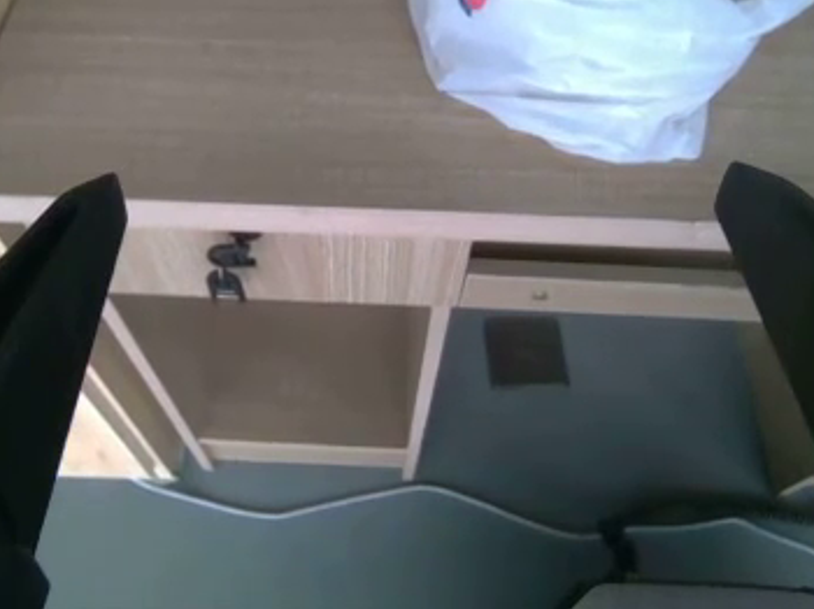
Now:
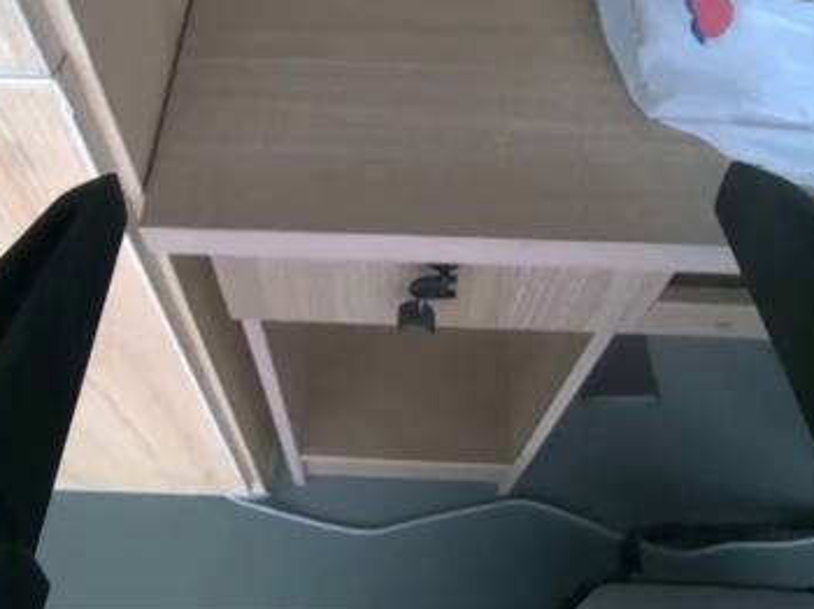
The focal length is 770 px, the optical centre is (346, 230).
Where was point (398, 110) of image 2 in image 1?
[203, 84]
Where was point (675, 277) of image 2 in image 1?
[475, 248]
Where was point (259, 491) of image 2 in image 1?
[164, 475]
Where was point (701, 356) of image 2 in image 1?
[612, 346]
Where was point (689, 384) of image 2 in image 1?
[598, 373]
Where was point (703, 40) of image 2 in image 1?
[470, 13]
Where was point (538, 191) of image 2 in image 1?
[323, 160]
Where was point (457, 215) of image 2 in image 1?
[239, 182]
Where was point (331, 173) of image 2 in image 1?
[126, 142]
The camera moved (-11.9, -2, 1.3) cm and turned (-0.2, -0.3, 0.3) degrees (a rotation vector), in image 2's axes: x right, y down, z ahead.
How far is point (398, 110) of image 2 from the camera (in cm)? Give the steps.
In image 1: (203, 84)
Lens distortion: small
With the camera's turn undone = (203, 84) rotated by (0.2, 0.3, -0.3) degrees = (206, 82)
Disparity in x = 206 - 398 = -192 px
Pixels from centre = 206 - 346 = -140 px
Depth = (focal length * move right - pixels from centre * move ahead) / disparity = (770 * (-11.9) - (-140) * 1.3) / (-192) = (-9163 - (-182)) / (-192) = -8981 / (-192) = 46.8 cm
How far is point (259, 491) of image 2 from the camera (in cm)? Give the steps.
In image 1: (164, 475)
Lens distortion: small
With the camera's turn undone = (164, 475) rotated by (0.2, 0.3, -0.3) degrees = (170, 473)
Disparity in x = 170 - 259 = -89 px
Pixels from centre = 170 - 346 = -176 px
Depth = (focal length * move right - pixels from centre * move ahead) / disparity = (770 * (-11.9) - (-176) * 1.3) / (-89) = (-9163 - (-228.8)) / (-89) = -8934.2 / (-89) = 100.4 cm
